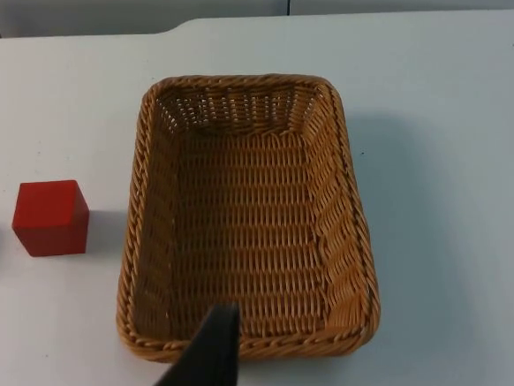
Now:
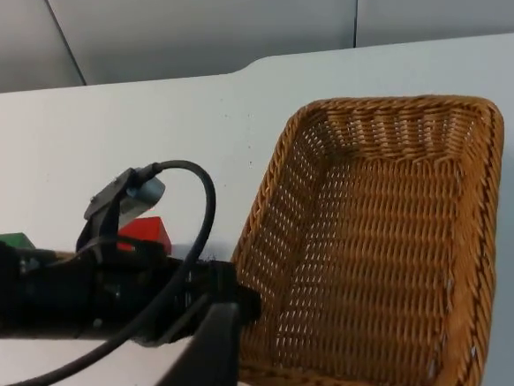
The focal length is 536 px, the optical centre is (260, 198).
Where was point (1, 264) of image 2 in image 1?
moved
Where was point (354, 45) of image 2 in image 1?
[287, 12]
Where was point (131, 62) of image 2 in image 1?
[50, 14]
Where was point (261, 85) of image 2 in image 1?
[190, 47]
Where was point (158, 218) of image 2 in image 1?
[74, 181]
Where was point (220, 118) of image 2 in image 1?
[145, 80]
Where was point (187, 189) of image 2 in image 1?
[107, 152]
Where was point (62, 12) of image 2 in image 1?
out of view
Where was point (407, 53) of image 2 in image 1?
[339, 24]
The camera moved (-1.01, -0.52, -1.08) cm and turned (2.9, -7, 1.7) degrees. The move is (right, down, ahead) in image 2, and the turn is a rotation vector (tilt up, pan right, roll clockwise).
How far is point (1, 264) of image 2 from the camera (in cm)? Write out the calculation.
Same point in image 1: it moved, so can't triangulate
Depth by eye ~ 30.0 cm
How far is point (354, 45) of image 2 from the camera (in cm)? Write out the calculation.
Same point in image 1: (287, 12)
Lens distortion: small
Without the rotation = (287, 12) rotated by (-2.9, 7, -1.7) degrees = (347, 38)
Disparity in x = 347 - 354 = -7 px, too small to triangulate
Depth by eye ~ 77.1 cm
